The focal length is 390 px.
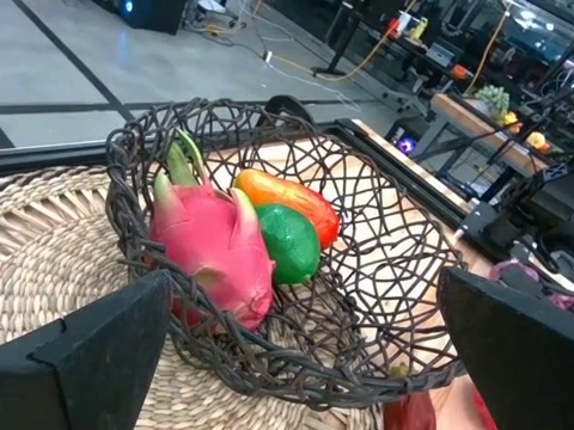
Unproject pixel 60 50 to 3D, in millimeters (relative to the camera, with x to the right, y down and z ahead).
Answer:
(-1528, -1109, 2528)

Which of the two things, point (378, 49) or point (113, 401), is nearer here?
point (113, 401)

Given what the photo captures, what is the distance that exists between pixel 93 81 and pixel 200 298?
8.759 ft

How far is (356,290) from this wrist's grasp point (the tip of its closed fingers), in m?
0.330

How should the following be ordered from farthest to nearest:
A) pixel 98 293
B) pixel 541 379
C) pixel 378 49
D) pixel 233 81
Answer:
pixel 378 49 > pixel 233 81 > pixel 98 293 > pixel 541 379

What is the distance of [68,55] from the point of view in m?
2.516

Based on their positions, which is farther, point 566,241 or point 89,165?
point 566,241

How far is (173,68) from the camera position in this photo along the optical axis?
3059 millimetres

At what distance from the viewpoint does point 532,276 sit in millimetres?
559

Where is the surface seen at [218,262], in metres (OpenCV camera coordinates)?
(-0.045, 0.030, 0.248)

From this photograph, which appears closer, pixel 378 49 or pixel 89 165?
pixel 89 165

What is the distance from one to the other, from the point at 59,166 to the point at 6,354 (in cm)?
36.1

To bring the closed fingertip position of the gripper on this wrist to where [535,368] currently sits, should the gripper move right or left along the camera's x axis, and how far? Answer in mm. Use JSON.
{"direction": "right", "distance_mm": 41}

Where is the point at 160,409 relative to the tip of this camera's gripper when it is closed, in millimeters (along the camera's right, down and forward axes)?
(-86, 105, 133)

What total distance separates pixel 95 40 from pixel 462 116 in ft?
8.496

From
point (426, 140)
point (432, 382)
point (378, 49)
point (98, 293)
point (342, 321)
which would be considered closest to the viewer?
point (432, 382)

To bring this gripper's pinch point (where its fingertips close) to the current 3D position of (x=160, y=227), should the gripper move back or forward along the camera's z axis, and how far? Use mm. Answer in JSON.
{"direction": "forward", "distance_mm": 150}

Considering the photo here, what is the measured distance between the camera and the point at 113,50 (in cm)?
281.1

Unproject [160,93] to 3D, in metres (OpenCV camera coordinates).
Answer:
(-0.874, -0.839, 2.639)

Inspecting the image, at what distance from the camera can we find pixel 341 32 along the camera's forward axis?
4.928 m

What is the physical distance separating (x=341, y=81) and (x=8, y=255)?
5.156 metres

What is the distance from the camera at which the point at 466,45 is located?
4249mm

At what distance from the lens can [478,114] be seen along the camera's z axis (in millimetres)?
2083

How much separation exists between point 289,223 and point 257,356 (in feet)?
0.527

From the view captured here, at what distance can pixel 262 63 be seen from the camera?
4.203 metres

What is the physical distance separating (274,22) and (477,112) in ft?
13.321

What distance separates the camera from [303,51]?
5359 mm
